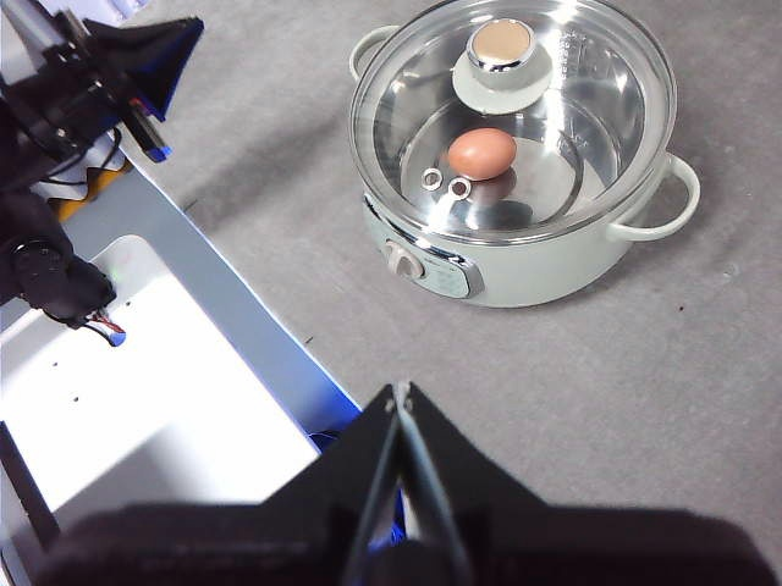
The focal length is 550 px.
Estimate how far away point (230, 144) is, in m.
0.637
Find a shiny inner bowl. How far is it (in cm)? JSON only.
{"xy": [593, 137], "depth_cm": 48.7}
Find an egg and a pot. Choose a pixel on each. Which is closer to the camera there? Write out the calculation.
Egg: at (482, 153), depth ~ 42.9 cm
Pot: at (533, 232), depth ~ 37.3 cm
Compare the depths: 37.3 < 42.9
Closer: pot
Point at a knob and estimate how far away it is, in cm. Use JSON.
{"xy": [403, 263], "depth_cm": 44.4}
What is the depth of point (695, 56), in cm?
56.6
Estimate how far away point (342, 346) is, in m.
0.512
